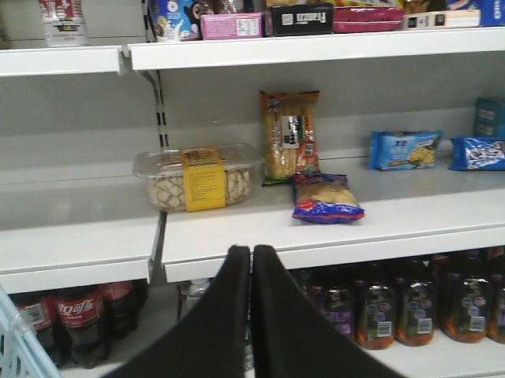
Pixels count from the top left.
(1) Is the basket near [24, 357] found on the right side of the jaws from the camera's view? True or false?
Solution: False.
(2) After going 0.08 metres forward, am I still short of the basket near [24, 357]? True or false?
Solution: True.
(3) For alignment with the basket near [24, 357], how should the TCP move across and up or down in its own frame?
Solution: Left by 0.198 metres, down by 0.200 metres.
